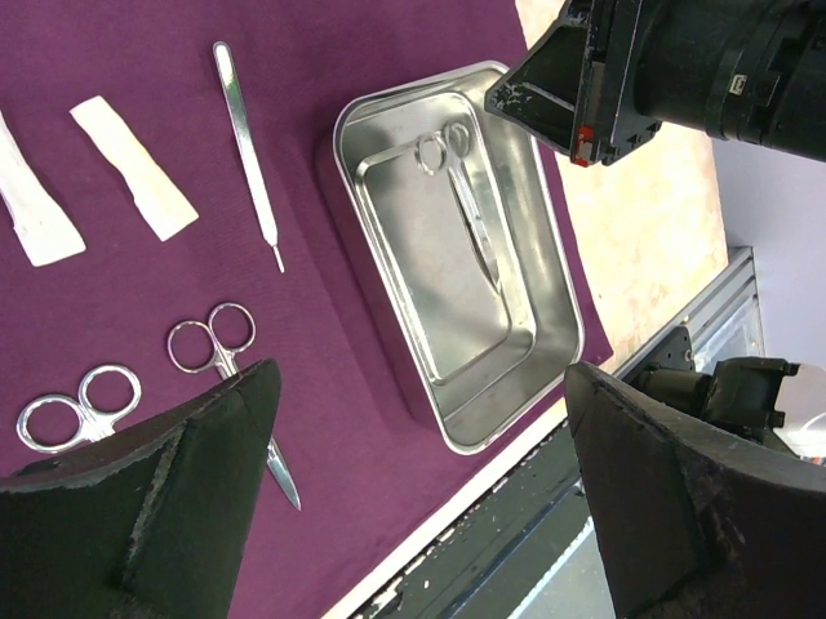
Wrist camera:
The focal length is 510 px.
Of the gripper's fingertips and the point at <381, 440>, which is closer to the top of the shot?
The gripper's fingertips are nearer the top of the shot than the point at <381, 440>.
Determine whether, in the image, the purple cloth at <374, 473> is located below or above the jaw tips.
The purple cloth at <374, 473> appears below the jaw tips in the image.
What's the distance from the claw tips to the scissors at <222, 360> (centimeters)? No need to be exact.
About 18 centimeters.
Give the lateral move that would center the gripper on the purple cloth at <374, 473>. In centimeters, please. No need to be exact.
Just about 3 centimeters left.
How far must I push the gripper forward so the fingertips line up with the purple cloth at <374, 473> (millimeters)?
57 millimeters or so.
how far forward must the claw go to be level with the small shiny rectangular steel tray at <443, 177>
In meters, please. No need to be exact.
Approx. 0.23 meters.
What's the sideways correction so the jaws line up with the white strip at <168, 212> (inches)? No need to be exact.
That's 5 inches left.
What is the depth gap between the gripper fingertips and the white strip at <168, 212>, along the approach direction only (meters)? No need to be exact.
0.13 meters in the pointing direction.
